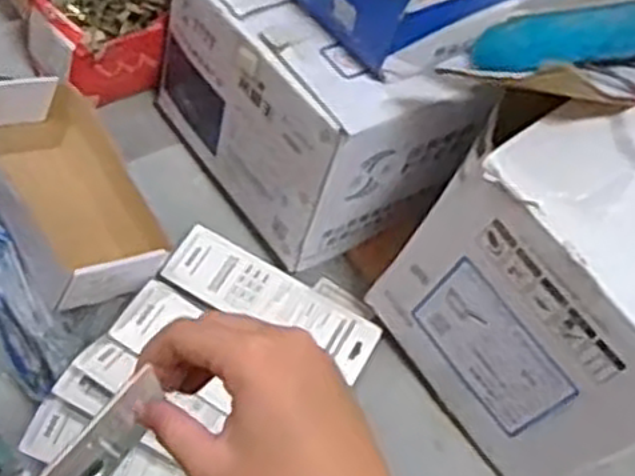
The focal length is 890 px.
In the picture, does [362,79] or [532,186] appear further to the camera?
[362,79]

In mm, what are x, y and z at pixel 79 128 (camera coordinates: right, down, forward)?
(-264, -123, 961)

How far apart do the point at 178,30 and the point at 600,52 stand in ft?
1.412

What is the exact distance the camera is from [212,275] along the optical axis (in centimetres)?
93.4

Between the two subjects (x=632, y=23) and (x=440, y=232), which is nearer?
(x=632, y=23)

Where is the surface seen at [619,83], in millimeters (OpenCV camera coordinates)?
(220, -116, 738)

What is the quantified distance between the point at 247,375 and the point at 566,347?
496 millimetres

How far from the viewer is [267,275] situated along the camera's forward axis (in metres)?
0.965

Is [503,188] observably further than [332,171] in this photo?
No

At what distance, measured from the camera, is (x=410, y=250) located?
87.4 centimetres

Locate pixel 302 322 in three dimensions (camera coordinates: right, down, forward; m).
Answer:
(-0.019, 0.088, 0.936)

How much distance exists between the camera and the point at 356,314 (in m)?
0.967

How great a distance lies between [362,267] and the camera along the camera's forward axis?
993 mm

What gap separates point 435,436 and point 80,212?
1.381ft

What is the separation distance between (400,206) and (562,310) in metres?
0.281

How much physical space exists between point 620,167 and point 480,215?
10.8cm

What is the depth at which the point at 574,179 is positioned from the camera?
0.747 metres

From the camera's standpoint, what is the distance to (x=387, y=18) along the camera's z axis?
0.791 m

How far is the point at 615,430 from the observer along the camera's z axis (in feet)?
2.520

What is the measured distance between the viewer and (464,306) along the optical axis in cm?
84.1

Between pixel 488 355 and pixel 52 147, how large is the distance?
498 mm
